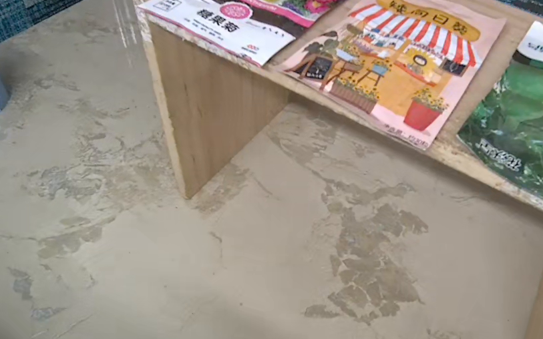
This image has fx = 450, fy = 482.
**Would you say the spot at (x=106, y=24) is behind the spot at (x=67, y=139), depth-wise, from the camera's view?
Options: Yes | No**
Yes

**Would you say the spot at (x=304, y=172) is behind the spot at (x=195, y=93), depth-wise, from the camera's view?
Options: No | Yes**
Yes

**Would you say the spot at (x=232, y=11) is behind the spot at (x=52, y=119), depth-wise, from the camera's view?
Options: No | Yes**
No

